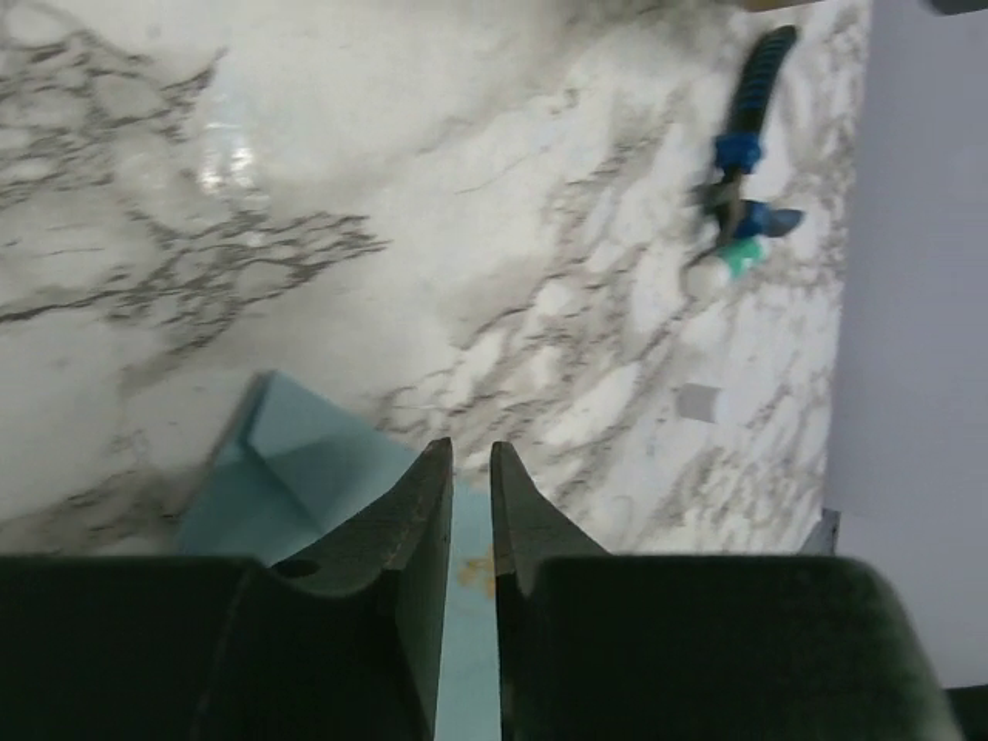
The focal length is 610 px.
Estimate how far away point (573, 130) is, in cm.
22.5
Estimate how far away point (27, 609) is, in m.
0.031
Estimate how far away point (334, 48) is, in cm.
14.7
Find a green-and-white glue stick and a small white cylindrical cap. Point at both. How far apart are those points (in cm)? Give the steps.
Green-and-white glue stick: at (738, 255), depth ≈ 32.3 cm
Small white cylindrical cap: at (701, 402), depth ≈ 32.9 cm
Gap in the image plane ≈ 8.1 cm
Depth gap = 32.9 - 32.3 = 0.6 cm
Distance = √(gap in the image plane² + depth gap²) = √(8.1² + 0.6²) = 8.1 cm
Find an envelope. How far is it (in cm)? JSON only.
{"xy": [300, 463], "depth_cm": 15.7}
